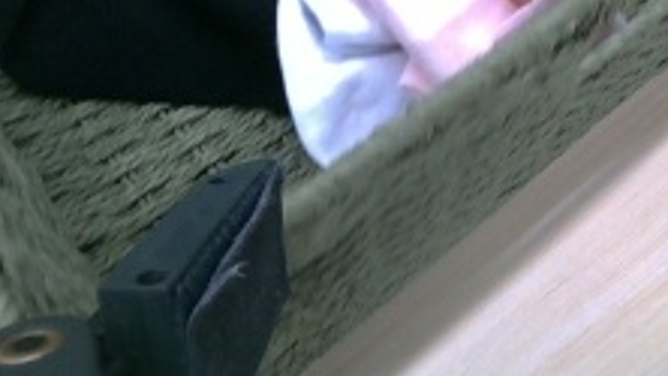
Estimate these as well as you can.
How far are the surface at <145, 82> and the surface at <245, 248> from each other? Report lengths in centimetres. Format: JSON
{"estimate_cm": 19.7}
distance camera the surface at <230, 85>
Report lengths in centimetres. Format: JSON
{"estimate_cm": 26.3}
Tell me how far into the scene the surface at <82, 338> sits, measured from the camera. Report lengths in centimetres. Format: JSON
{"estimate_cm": 7.0}
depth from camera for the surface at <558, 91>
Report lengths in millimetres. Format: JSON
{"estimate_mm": 183}
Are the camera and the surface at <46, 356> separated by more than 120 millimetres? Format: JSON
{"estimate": false}
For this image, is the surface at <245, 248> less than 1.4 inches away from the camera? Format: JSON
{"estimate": false}
